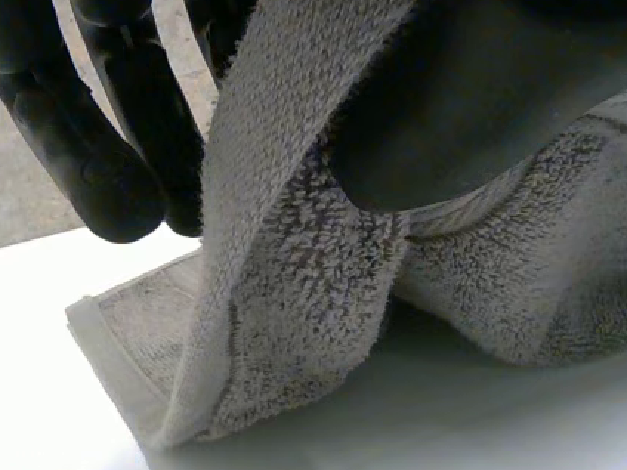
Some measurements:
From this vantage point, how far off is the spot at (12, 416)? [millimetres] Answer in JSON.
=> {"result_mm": 285}
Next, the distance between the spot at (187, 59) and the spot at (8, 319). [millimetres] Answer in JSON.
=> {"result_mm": 373}
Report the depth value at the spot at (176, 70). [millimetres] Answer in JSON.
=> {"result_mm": 665}
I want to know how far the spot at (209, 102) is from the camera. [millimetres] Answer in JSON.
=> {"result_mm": 687}
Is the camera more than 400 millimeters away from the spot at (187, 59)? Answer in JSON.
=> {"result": true}
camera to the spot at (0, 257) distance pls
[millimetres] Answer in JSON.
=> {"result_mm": 596}
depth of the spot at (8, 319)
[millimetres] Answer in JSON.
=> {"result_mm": 414}
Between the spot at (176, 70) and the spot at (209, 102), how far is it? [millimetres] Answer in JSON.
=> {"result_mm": 52}
